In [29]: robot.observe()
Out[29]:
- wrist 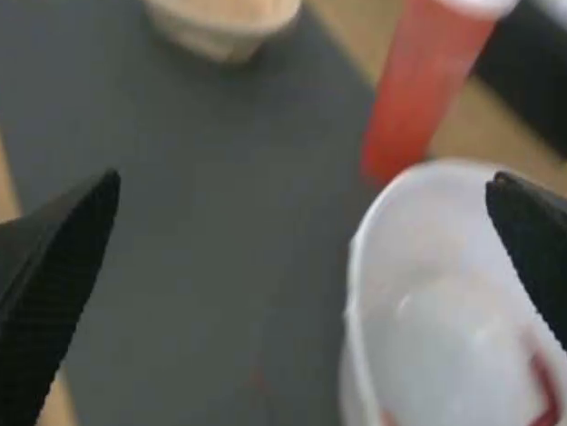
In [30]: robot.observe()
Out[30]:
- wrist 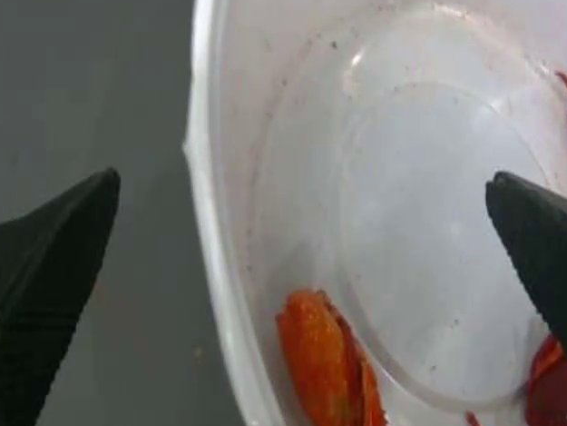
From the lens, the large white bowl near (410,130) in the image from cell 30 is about 8.1in away.
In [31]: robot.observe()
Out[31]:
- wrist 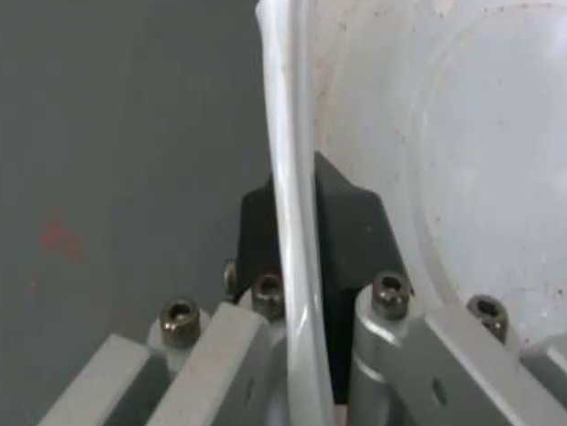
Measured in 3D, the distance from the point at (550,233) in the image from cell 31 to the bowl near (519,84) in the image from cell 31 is 1.8in.
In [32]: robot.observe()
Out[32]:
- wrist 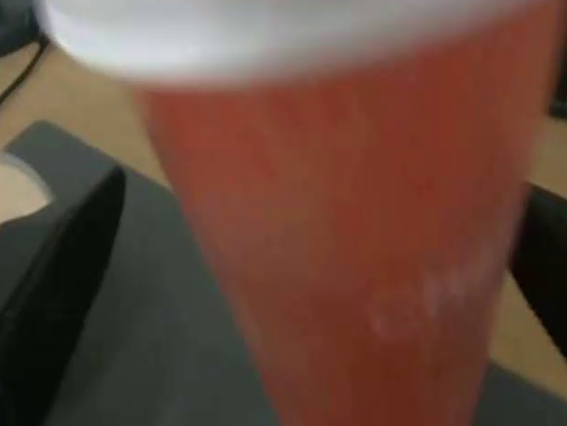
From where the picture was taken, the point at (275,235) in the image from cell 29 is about 15.8in away.
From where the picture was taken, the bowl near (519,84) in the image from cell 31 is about 6.9in away.
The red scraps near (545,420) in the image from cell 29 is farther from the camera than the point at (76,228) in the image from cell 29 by 10.3in.
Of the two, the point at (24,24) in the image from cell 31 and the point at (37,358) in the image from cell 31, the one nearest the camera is the point at (37,358) in the image from cell 31.
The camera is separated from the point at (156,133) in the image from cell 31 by 5.8in.
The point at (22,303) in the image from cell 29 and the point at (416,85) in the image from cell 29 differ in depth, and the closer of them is the point at (22,303) in the image from cell 29.
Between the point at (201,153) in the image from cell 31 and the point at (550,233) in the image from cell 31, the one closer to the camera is the point at (201,153) in the image from cell 31.
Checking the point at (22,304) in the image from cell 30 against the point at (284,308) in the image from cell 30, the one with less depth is the point at (22,304) in the image from cell 30.
